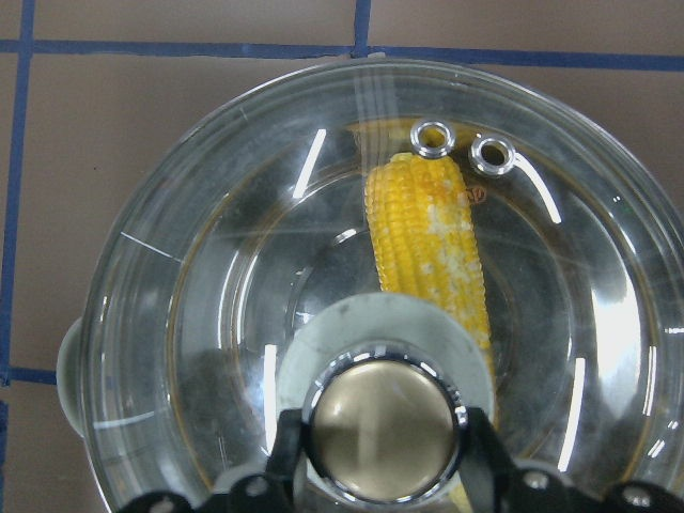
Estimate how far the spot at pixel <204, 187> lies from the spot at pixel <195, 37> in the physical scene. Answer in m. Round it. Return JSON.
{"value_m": 0.19}
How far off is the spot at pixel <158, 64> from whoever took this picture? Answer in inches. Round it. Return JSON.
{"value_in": 14}
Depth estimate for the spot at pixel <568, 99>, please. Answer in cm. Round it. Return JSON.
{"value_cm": 32}
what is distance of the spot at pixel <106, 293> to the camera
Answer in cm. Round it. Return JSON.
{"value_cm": 20}
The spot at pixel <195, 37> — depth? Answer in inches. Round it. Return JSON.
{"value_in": 13}
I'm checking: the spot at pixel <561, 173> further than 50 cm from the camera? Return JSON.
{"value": false}
